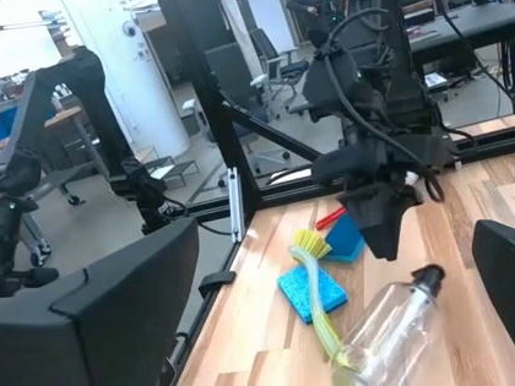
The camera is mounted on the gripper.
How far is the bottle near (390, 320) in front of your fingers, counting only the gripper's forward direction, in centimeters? 21.9 cm
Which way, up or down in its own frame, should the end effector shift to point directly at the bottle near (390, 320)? down
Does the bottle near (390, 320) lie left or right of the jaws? right
